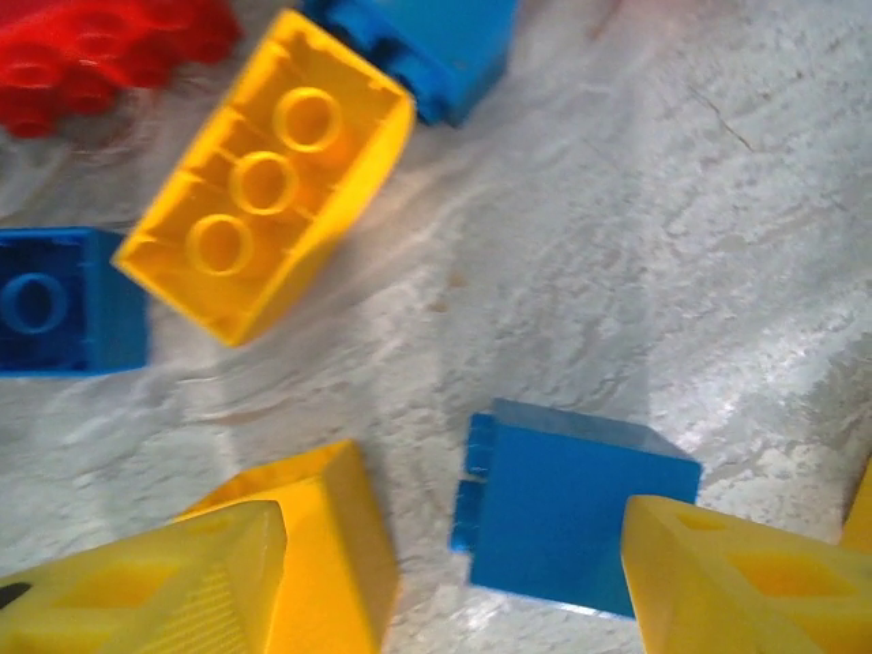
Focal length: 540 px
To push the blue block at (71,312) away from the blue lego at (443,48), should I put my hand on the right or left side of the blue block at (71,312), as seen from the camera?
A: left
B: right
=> B
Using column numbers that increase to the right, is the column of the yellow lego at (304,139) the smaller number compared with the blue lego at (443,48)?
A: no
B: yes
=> B
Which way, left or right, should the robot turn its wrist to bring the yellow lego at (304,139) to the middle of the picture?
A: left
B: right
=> A
